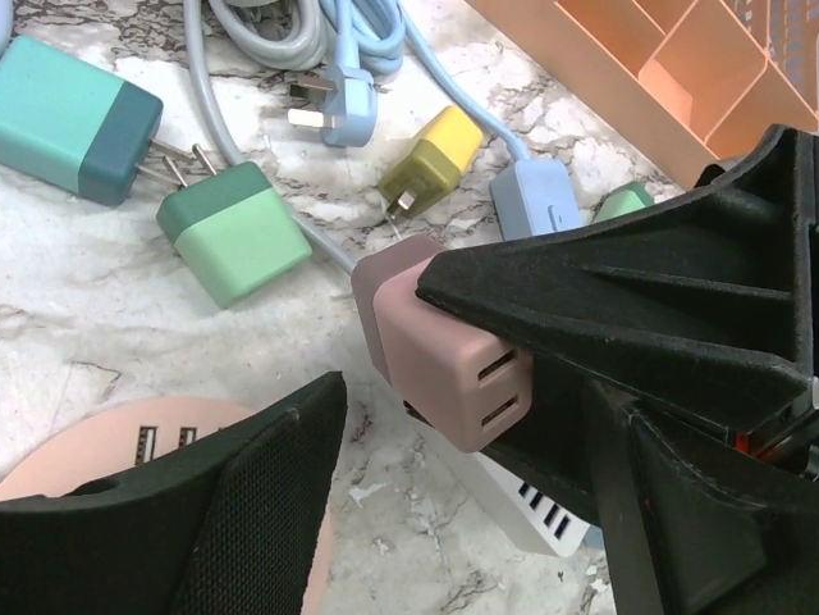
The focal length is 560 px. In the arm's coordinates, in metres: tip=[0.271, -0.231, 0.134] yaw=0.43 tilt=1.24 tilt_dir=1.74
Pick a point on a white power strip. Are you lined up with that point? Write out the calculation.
White power strip: at (540, 525)
Spot straight below the gripper: (464, 383)
Gap right in the image ≈ 0.111 m
Gap up in the image ≈ -0.049 m
Image right, in the arm's axes = (cos(yaw), sin(yaw)) = (cos(0.43), sin(0.43)) = (0.909, 0.417)
Image up, in the arm's axes = (-sin(yaw), cos(yaw)) = (-0.417, 0.909)
Move = gap right × image right + gap up × image up = 0.111 × (0.909, 0.417) + (-0.049) × (-0.417, 0.909) = (0.121, 0.002) m
New position = tip + move = (0.271, -0.231) + (0.121, 0.002) = (0.392, -0.229) m
Length of the move = √(0.121² + 0.002²) = 0.121 m
Lined up (within 0.02 m)? 0.121 ≥ 0.02, so no
